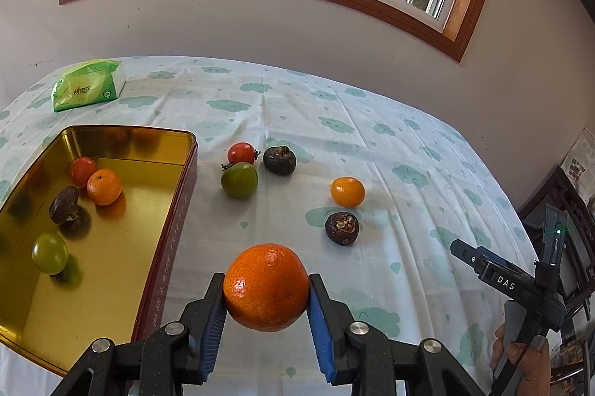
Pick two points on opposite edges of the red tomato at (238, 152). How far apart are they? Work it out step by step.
Real size: about 3.5 cm
Endpoints: (227, 152), (259, 153)
Apparent size = sqrt((259 - 227)^2 + (153 - 152)^2) = 32 px
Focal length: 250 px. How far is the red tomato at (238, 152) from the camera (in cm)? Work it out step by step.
Distance = focal length * real size / apparent size = 250 * 3.5 / 32 = 27.3 cm
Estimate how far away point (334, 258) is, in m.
0.234
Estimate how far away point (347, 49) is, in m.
0.683
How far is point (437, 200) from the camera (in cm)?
33.8
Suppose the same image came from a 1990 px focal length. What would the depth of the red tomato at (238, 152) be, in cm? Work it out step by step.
Distance = focal length * real size / apparent size = 1990 * 3.5 / 32 = 217.7 cm
